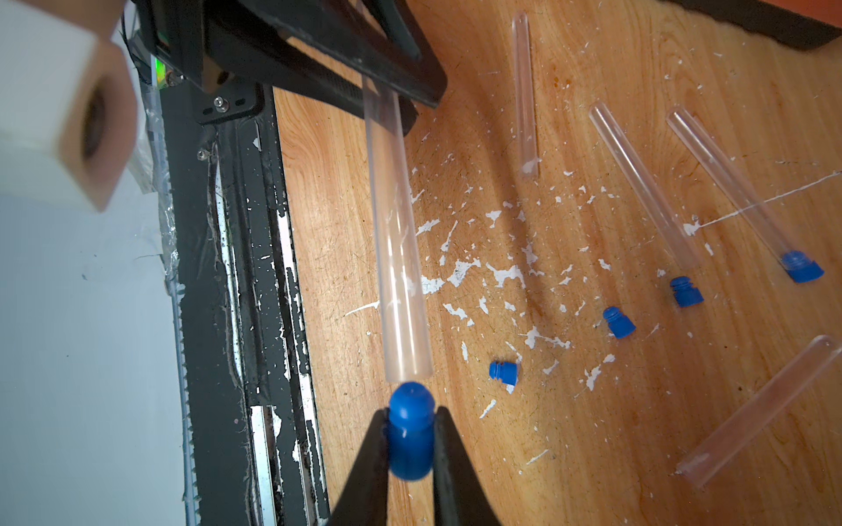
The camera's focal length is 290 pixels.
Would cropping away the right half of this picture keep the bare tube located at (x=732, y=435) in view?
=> No.
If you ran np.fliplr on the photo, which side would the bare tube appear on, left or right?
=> Left.
